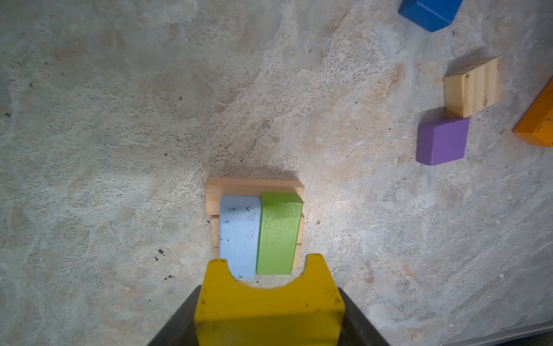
Operator: Looking at this image, is the green bar placed to the right or the left of the purple cube located at (442,135)?
Robot: left
Operator: To place the green bar at the tan block located at (473,87), which direction across the image would it travel, left or right?
Robot: right
Operator: relative to the yellow block located at (294,314), is the purple cube located at (442,135) left or right in the picture?
Robot: right
Operator: Measured from the purple cube located at (442,135), is the yellow block located at (294,314) up or down in the camera frame?
Robot: down
Operator: Thinking about the purple cube located at (442,135), would the yellow block located at (294,314) need to go farther away from the camera or closer to the camera to end up in the same spot?
Robot: farther
Operator: In terms of width, is the green bar larger than 2 inches? Answer yes or no.
Robot: no
